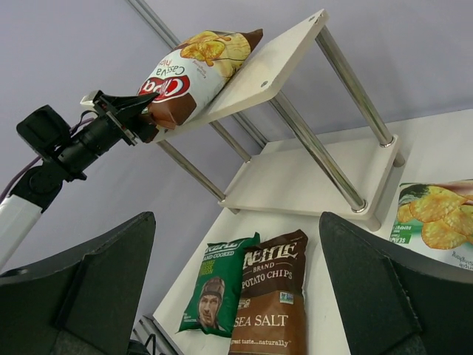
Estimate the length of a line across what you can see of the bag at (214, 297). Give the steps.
Actual size ≈ 21.2 cm
Opposite edges: (204, 333), (232, 241)
Size in pixels = √((232 − 204)² + (333 − 241)²) = 96 px
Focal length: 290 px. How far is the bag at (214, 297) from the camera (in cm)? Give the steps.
Depth = focal length × actual size / size in pixels = 290 × 21.2 / 96 = 64.0 cm
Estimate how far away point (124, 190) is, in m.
0.853
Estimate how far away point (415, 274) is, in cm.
6.9
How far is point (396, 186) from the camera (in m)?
0.574
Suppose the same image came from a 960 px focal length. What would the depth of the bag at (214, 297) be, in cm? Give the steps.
Depth = focal length × actual size / size in pixels = 960 × 21.2 / 96 = 212.0 cm
